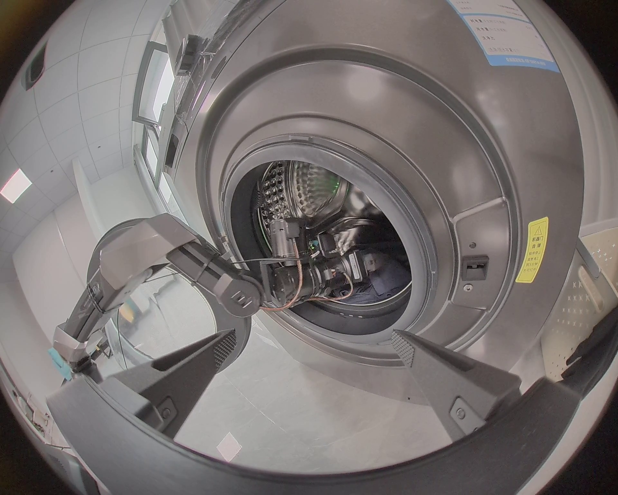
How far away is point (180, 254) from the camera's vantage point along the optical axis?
182mm

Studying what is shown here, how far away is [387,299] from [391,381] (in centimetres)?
18.9

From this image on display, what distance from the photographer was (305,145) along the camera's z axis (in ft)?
0.405

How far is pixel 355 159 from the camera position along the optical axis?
0.111m

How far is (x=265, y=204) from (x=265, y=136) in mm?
169

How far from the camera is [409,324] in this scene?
0.166 m

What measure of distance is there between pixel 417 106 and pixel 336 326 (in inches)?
12.67

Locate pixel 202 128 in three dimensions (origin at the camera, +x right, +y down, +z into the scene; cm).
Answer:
(-14.1, -15.5, 16.8)

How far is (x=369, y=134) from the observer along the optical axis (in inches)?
3.93

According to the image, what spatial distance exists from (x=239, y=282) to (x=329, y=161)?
0.579 feet

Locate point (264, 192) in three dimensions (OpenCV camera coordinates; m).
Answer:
(-0.080, -0.095, 0.282)

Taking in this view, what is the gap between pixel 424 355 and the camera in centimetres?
6.1

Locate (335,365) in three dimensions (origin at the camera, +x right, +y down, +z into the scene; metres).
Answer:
(0.065, 0.296, 0.360)

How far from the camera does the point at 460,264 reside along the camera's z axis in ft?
0.350

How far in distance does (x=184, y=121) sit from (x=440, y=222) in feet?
1.094

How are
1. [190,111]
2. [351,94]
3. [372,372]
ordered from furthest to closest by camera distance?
[372,372]
[190,111]
[351,94]

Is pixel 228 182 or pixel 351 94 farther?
pixel 228 182

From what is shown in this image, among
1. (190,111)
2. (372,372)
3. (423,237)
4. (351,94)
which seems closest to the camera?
(351,94)

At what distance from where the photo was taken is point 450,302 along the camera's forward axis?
126mm

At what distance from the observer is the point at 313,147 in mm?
121

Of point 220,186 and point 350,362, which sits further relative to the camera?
point 350,362

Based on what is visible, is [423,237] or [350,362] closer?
[423,237]

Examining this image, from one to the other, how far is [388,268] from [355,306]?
10.2cm
